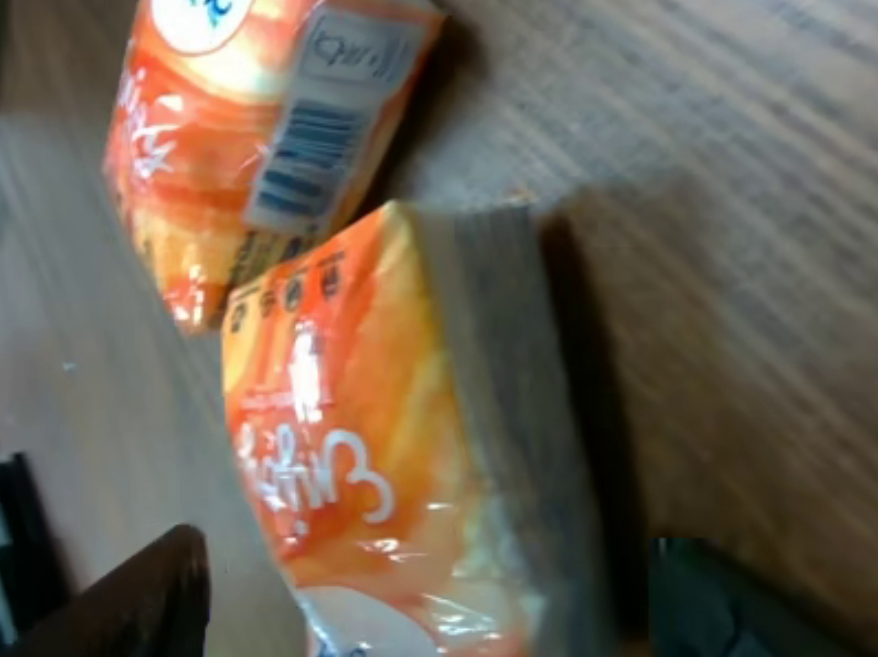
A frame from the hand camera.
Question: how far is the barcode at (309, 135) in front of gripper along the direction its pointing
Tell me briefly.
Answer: Something like 42 mm.

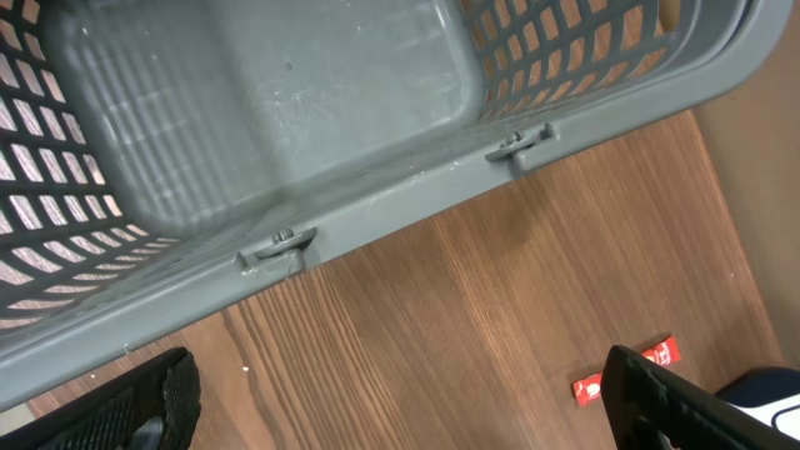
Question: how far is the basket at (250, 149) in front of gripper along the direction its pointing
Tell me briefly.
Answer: Something like 307 mm.

